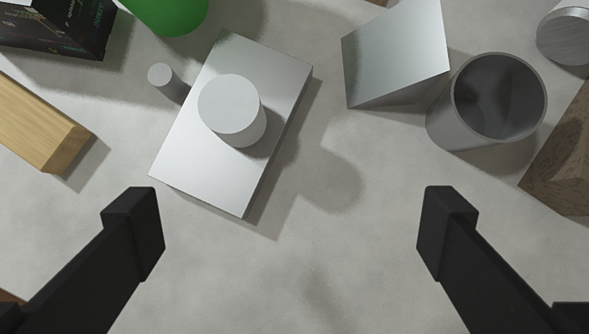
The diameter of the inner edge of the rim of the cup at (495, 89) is 58 mm.
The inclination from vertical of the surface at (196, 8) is 7°.
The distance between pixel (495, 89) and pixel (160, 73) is 257 mm.
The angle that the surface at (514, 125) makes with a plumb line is 6°.
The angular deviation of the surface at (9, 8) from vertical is 0°.
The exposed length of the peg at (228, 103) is 42 mm.
